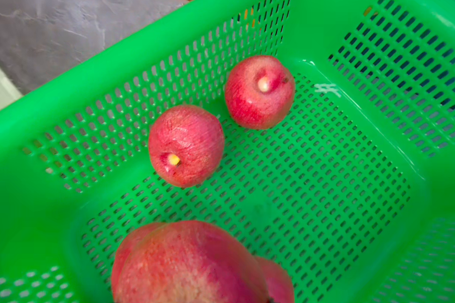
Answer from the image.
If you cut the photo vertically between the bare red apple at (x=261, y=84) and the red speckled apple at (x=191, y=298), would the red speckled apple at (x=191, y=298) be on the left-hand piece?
yes

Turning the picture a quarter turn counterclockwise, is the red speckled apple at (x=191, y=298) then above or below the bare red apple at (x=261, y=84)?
below

